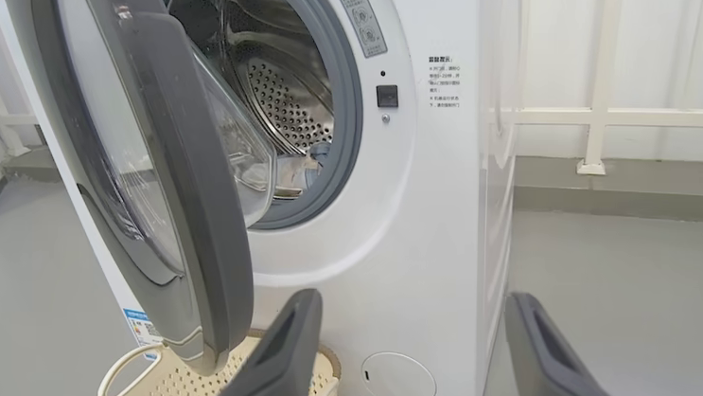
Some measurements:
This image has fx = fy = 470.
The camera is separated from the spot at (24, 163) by 171.7 centimetres.
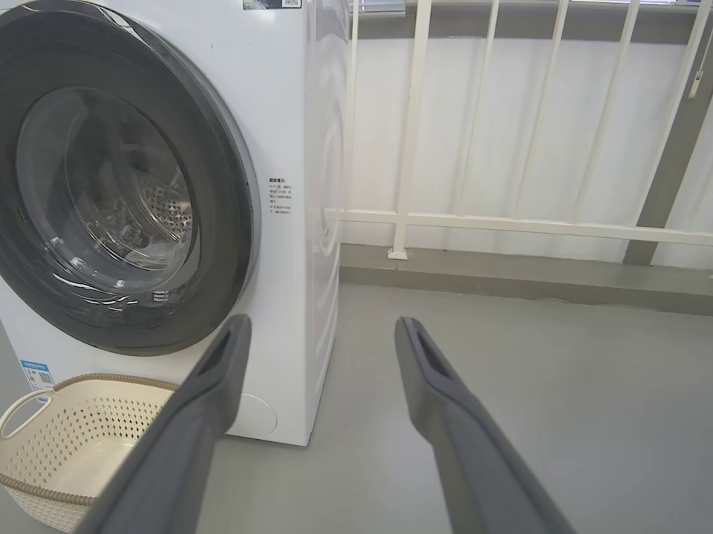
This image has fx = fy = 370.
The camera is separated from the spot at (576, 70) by 112.0 centimetres.
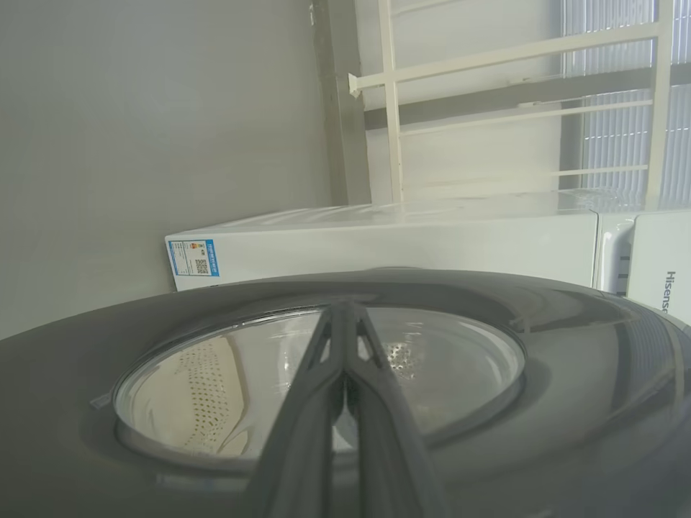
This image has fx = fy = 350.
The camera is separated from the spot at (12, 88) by 41.2 centimetres.
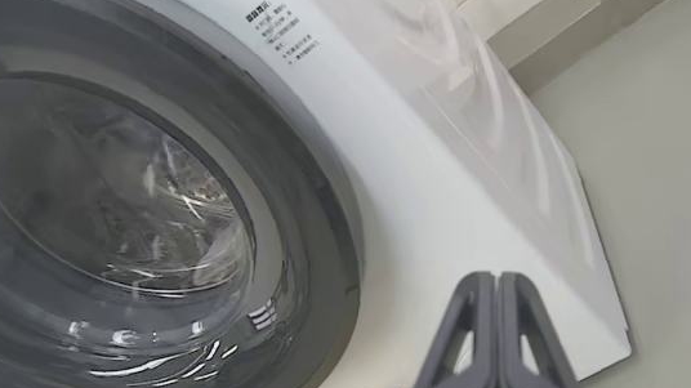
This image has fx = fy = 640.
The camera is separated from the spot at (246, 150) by 45.8 centimetres.
